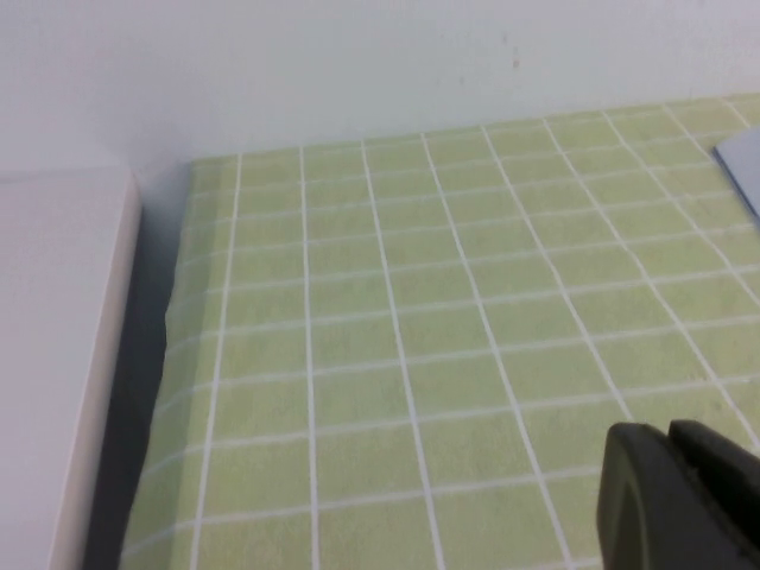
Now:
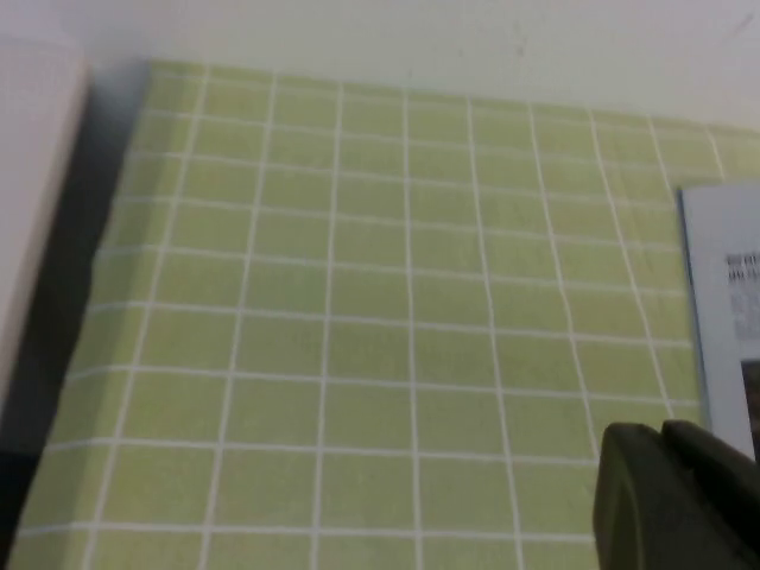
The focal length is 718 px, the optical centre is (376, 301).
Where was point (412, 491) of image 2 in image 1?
[521, 437]
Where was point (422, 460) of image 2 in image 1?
[525, 411]
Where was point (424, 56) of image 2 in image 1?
[431, 94]
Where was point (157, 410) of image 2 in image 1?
[242, 416]
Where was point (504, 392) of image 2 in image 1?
[592, 337]
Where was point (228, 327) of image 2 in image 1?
[297, 337]
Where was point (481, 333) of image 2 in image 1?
[552, 294]
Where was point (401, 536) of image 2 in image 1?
[522, 479]
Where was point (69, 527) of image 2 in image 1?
[173, 529]
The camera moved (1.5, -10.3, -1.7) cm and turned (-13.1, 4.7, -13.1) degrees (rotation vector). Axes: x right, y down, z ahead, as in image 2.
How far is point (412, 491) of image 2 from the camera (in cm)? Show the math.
In image 1: (521, 437)
Lens distortion: small
Without the rotation = (521, 437) rotated by (13.1, -4.7, 13.1) degrees = (444, 294)
Disparity in y = 294 - 491 = -197 px
Pixels from centre = 294 - 301 = -7 px
Depth = (focal length · move down - pixels from centre · move ahead) / disparity = (718 · (-10.3) - (-7) · (-1.7)) / (-197) = (-7395.4 - 11.9) / (-197) = -7407.3 / (-197) = 37.6 cm
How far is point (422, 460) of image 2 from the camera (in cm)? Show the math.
In image 1: (525, 411)
Lens distortion: small
Without the rotation = (525, 411) rotated by (13.1, -4.7, 13.1) degrees = (454, 270)
Disparity in y = 270 - 460 = -190 px
Pixels from centre = 270 - 301 = -31 px
Depth = (focal length · move down - pixels from centre · move ahead) / disparity = (718 · (-10.3) - (-31) · (-1.7)) / (-190) = (-7395.4 - 52.7) / (-190) = -7448.1 / (-190) = 39.2 cm
